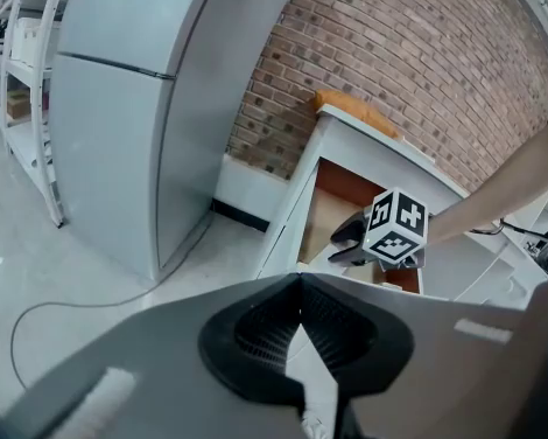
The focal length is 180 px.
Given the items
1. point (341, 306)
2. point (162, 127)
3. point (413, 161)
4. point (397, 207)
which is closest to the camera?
point (341, 306)

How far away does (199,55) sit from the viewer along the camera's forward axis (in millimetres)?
281

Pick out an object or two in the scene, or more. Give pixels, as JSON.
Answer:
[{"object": "brick wall", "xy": [398, 33]}]

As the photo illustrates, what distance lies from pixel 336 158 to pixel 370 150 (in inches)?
2.77

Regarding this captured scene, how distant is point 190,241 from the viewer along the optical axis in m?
0.890

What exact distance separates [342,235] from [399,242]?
0.155 meters

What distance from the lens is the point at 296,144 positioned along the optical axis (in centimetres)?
83.3

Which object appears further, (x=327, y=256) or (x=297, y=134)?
(x=297, y=134)

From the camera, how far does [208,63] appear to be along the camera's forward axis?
326 millimetres

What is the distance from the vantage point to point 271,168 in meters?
0.932

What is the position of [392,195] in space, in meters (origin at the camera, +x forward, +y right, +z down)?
(0.213, 0.166, -0.029)

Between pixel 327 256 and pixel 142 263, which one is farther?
pixel 142 263

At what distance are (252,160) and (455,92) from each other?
1.213 m

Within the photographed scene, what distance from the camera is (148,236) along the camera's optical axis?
0.492 m

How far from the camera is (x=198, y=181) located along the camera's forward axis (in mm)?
712

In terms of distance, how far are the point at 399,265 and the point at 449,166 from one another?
3.335 feet

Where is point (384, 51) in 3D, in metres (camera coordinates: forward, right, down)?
(0.488, 0.493, -0.765)

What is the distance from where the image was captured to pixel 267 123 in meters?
0.795
